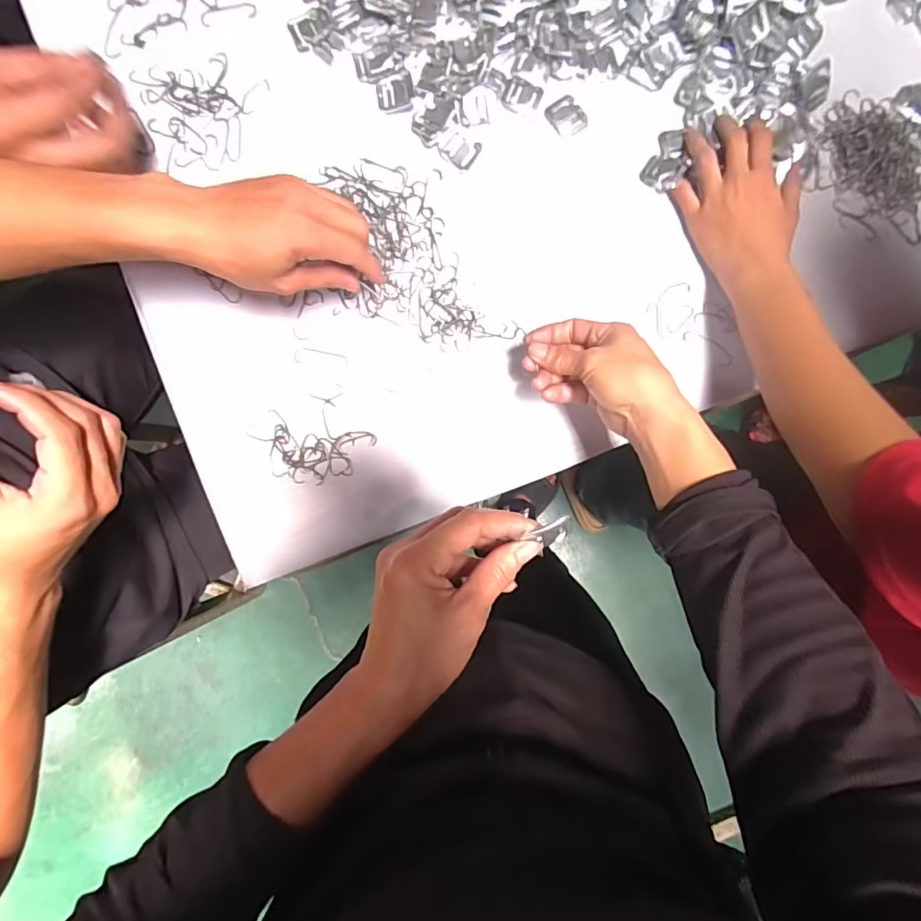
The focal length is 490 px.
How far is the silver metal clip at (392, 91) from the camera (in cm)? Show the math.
Opposite edges: (396, 74), (396, 112)
Physical size ≈ 3.4 cm
Size in pixels = 112 − 74 = 38 px
Depth = focal length × physical size ÷ size in pixels = 490 × 3.4 ÷ 38 = 43.8 cm
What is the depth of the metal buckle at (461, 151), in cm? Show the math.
Opposite edges: (442, 133), (474, 162)
Physical size ≈ 3.9 cm
Size in pixels = √((474 − 442)² + (162 − 133)²) = 43 px
Depth = focal length × physical size ÷ size in pixels = 490 × 3.9 ÷ 43 = 44.4 cm
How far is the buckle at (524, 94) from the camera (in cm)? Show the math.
Opposite edges: (502, 89), (539, 103)
Physical size ≈ 3.6 cm
Size in pixels = √((539 − 502)² + (103 − 89)²) = 40 px
Depth = focal length × physical size ÷ size in pixels = 490 × 3.6 ÷ 40 = 44.1 cm
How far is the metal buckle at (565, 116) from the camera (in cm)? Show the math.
Opposite edges: (555, 101), (578, 132)
Physical size ≈ 3.6 cm
Size in pixels = √((578 − 555)² + (132 − 101)²) = 39 px
Depth = focal length × physical size ÷ size in pixels = 490 × 3.6 ÷ 39 = 45.2 cm
